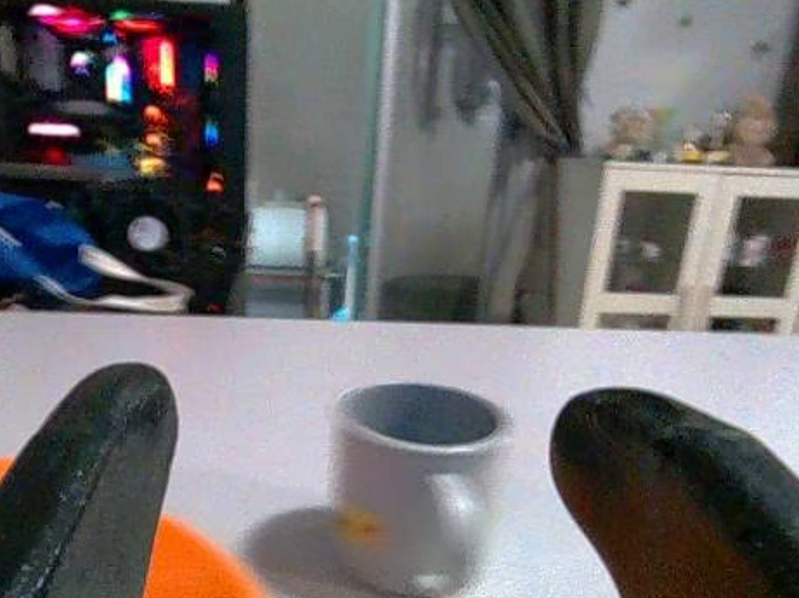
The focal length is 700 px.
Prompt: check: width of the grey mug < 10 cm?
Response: Yes

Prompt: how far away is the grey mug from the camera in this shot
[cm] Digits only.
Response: 29.9

